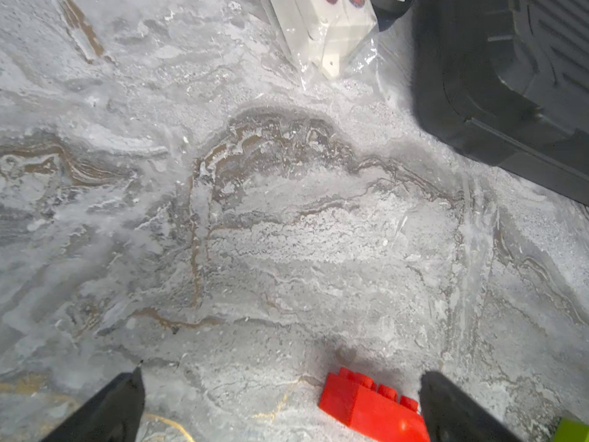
- the black case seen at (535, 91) left/right of gripper: Right.
- the long red lego brick fingertip range: 7.3 centimeters.
- wrist-cam vertical offset from the gripper's centerline to the black case: 7.3 centimeters up.
- the black case approach-axis distance ahead of gripper: 14.7 centimeters.
